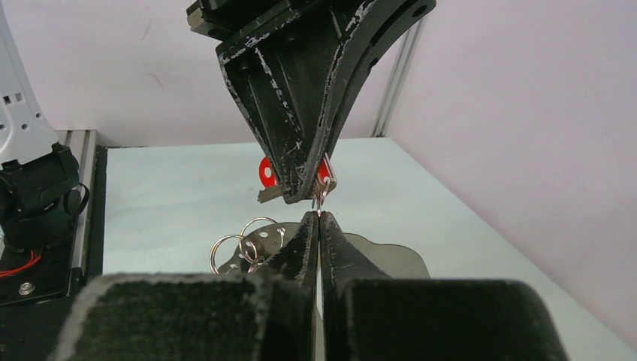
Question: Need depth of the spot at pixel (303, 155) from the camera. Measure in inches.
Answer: Roughly 6.5 in.

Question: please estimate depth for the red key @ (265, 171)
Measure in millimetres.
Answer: 186 mm or so.

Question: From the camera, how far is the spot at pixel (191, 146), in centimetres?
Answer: It's about 70.1 cm away.

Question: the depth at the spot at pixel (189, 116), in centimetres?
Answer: 73.7 cm or so.

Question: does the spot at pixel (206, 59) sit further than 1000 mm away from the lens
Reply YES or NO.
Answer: NO.

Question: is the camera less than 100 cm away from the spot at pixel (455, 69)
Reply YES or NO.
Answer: YES.

